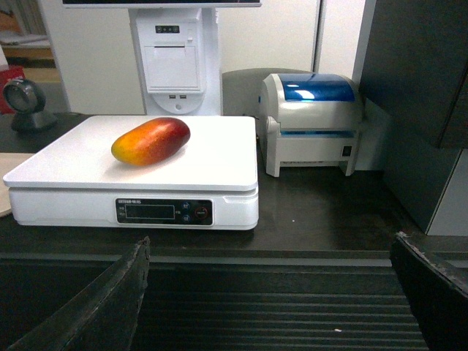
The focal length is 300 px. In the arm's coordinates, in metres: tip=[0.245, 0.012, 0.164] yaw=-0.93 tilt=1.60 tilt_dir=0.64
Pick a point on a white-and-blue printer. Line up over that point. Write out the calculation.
White-and-blue printer: at (311, 121)
Going straight down, the gripper lands: below the image
Error right in the image ≈ 0.110 m
Error up in the image ≈ 0.425 m
Image right, in the arm's axes = (cos(yaw), sin(yaw)) = (cos(-0.93), sin(-0.93)) = (0.598, -0.802)
Image up, in the arm's axes = (-sin(yaw), cos(yaw)) = (0.802, 0.598)
Move = error right × image right + error up × image up = 0.110 × (0.598, -0.802) + 0.425 × (0.802, 0.598) = (0.407, 0.166) m
Goal = tip + move = (0.245, 0.012) + (0.407, 0.166) = (0.652, 0.178) m
Length of the move = √(0.407² + 0.166²) = 0.440 m
Already lined up (within 0.02 m)? 0.440 ≥ 0.02, so no
